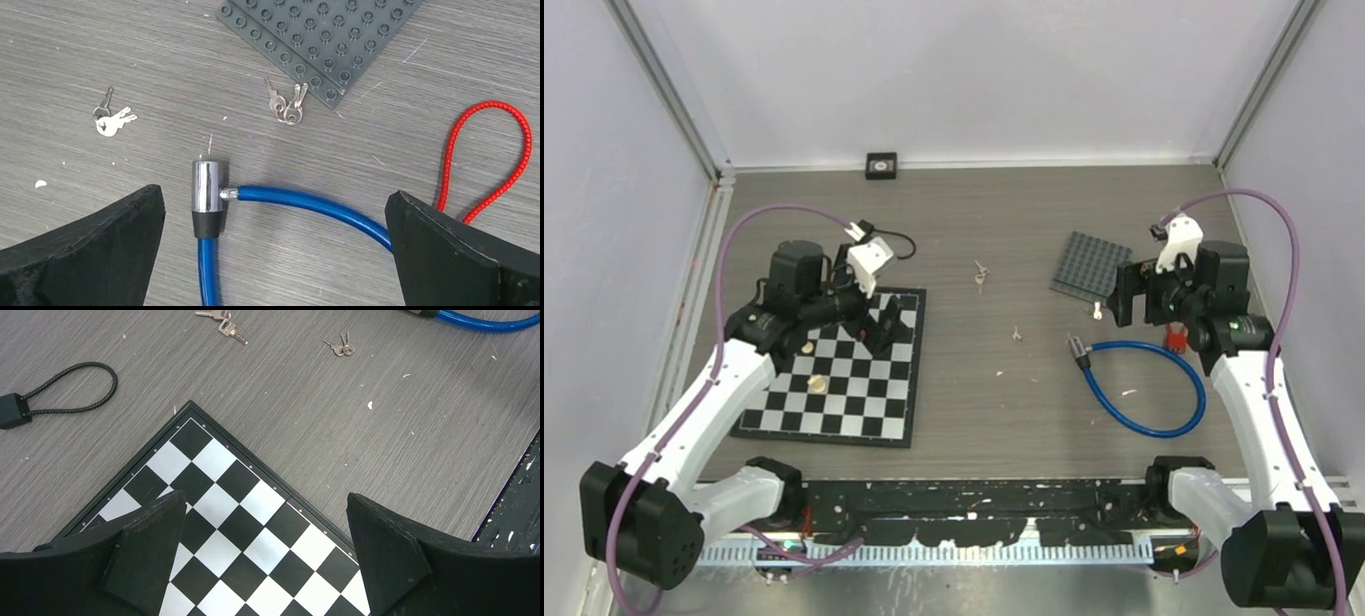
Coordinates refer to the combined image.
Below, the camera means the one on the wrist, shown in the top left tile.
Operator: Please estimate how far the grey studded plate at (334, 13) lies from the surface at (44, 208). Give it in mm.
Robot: The segment joining the grey studded plate at (334, 13) and the surface at (44, 208) has a length of 295 millimeters.
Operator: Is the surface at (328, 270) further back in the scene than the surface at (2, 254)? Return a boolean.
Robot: true
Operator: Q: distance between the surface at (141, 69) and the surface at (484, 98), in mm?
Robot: The surface at (141, 69) and the surface at (484, 98) sit about 288 millimeters from each other.
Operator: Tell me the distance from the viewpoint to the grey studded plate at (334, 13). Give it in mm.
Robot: Seen from the camera, the grey studded plate at (334, 13) lies at a depth of 303 millimeters.
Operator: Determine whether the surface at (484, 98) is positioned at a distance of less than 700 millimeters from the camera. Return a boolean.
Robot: true
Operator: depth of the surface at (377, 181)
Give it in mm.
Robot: The camera sees the surface at (377, 181) at a depth of 309 millimeters.
